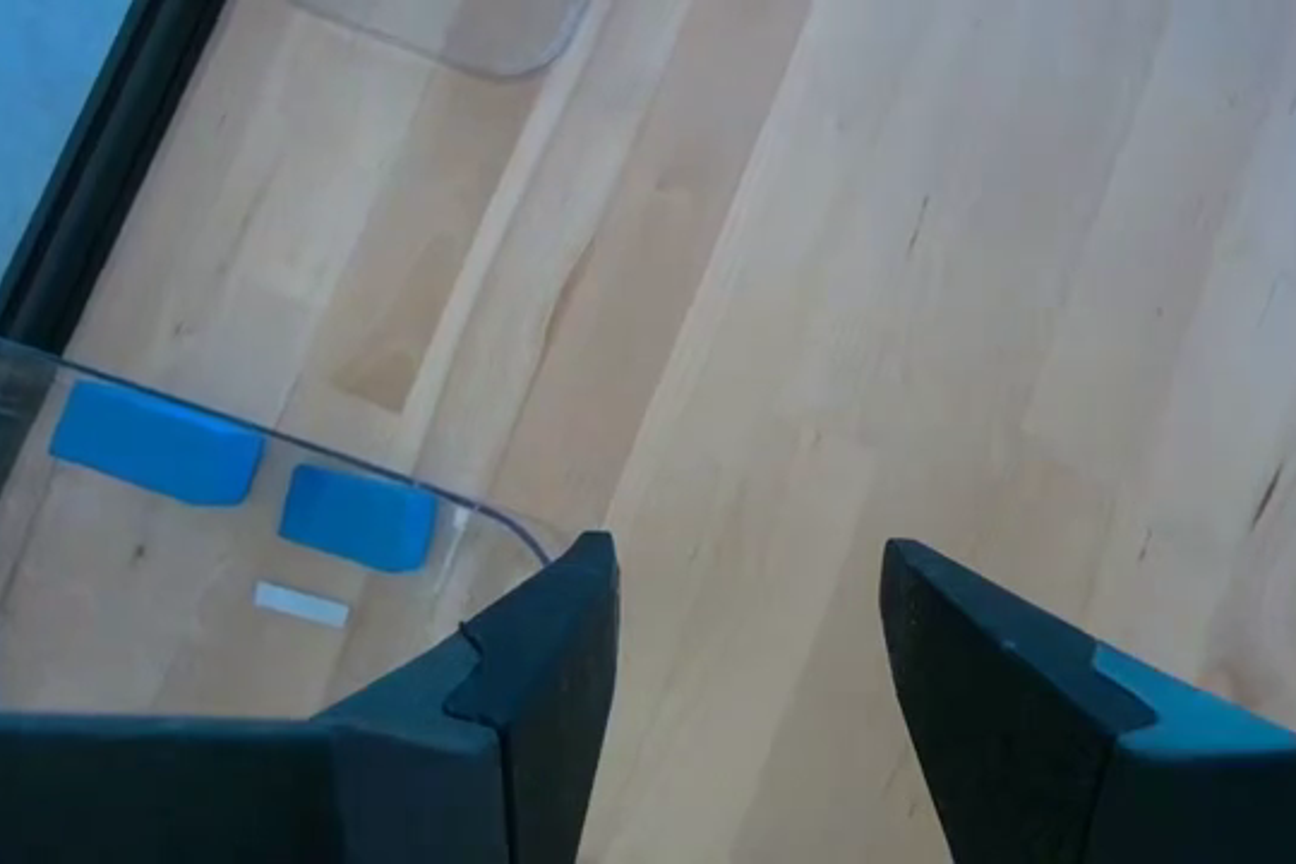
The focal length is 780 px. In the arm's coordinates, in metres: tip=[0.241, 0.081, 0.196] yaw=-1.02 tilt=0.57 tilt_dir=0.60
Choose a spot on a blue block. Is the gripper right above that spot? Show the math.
Blue block: at (133, 435)
Where the gripper would land: (723, 598)
Gap right in the image ~ -0.226 m
Gap up in the image ~ 0.060 m
Image right, in the arm's axes = (cos(yaw), sin(yaw)) = (cos(-1.02), sin(-1.02)) = (0.523, -0.852)
Image up, in the arm's axes = (-sin(yaw), cos(yaw)) = (0.852, 0.523)
Move = gap right * image right + gap up * image up = -0.226 * (0.523, -0.852) + 0.060 * (0.852, 0.523) = (-0.067, 0.224) m
Goal = tip + move = (0.241, 0.081) + (-0.067, 0.224) = (0.174, 0.305) m
Length of the move = sqrt((-0.067)**2 + 0.224**2) = 0.234 m
Lined up (within 0.02 m)? 0.234 >= 0.02, so no
